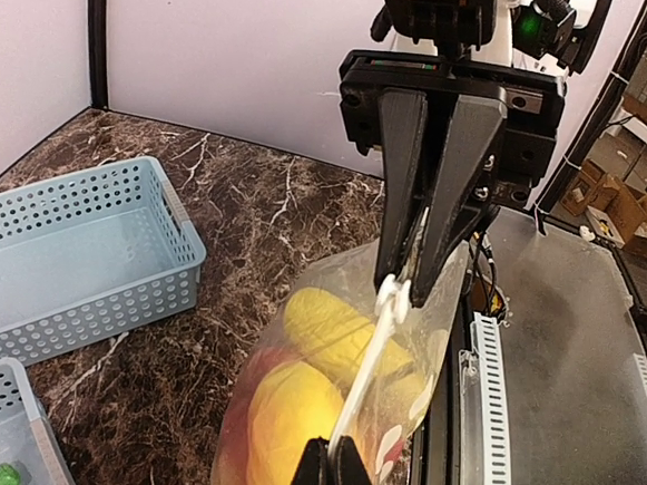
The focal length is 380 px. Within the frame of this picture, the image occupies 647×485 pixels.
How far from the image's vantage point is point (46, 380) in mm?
301

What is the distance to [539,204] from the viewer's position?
729 millimetres

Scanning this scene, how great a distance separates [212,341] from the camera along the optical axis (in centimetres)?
39.1

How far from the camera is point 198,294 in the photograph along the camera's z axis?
0.430 metres

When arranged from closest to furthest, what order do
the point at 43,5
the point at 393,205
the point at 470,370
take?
the point at 393,205 → the point at 470,370 → the point at 43,5

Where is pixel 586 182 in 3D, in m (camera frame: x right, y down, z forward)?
(2.095, -0.489, 2.529)

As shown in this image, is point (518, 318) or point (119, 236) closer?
point (119, 236)

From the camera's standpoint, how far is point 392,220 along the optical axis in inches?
4.98

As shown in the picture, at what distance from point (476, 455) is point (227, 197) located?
48.4cm

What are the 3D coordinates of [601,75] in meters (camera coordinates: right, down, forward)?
(0.509, -0.309, 0.525)

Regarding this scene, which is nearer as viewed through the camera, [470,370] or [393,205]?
[393,205]

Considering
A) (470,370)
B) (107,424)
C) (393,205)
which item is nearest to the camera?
(393,205)

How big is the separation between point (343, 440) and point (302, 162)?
0.627 metres

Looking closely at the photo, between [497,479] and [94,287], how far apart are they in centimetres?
51.1

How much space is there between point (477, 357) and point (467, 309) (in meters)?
0.077

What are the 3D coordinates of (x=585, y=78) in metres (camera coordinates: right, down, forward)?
(0.474, -0.299, 0.538)

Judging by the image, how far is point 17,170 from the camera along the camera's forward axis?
49.7 centimetres

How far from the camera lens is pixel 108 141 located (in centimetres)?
60.4

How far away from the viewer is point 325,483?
7.1 cm

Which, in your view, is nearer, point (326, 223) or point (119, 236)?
point (119, 236)

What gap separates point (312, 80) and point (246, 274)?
38.3 cm

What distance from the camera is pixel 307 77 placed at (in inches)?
25.34

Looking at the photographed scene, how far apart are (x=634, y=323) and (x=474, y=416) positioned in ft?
1.627
